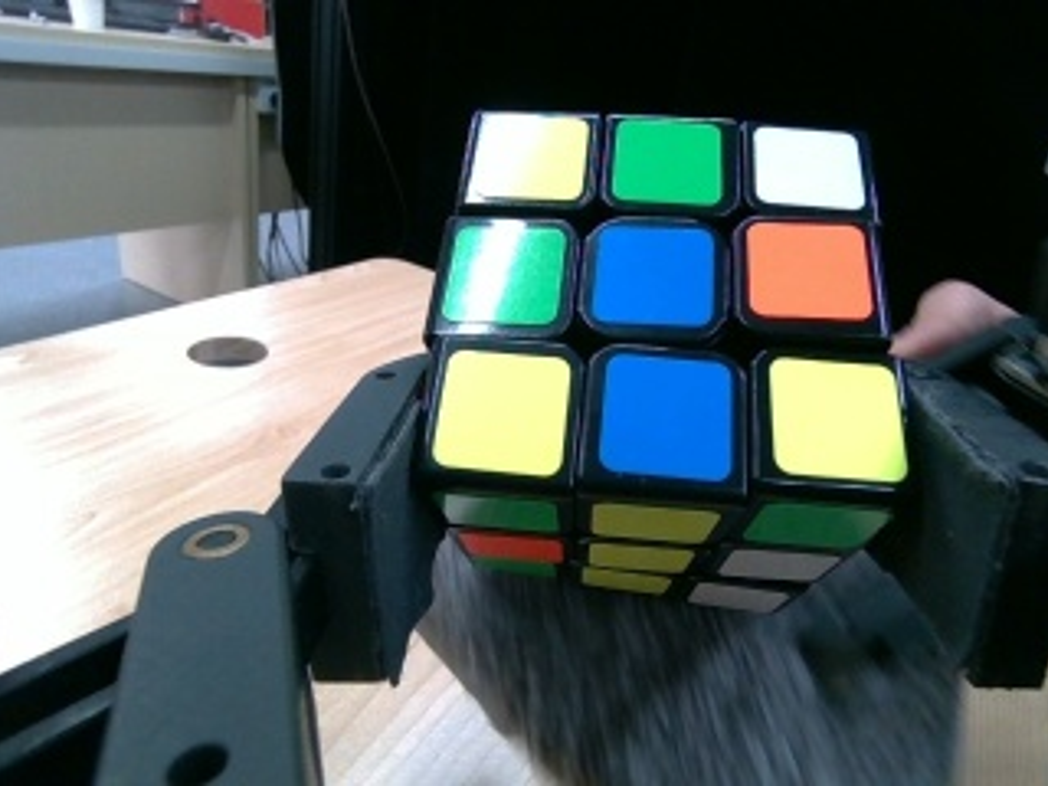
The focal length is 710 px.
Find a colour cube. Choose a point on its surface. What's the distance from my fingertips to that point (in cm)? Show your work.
Where the fingertips would meet: at (638, 405), depth ≈ 11.2 cm
Colour cube: at (666, 456), depth ≈ 8.4 cm
Ahead = object depth - fingertip depth = 8.4 - 11.2 = -2.8 cm
Right of the fingertips ≈ 0.1 cm
Down from the fingertips ≈ 0.6 cm
Total distance = √(ahead² + right² + down²) = √((-2.8)² + 0.1² + 0.6²) = 2.9 cm
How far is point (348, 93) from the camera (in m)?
1.426
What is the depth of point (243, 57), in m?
1.644
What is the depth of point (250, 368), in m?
0.456
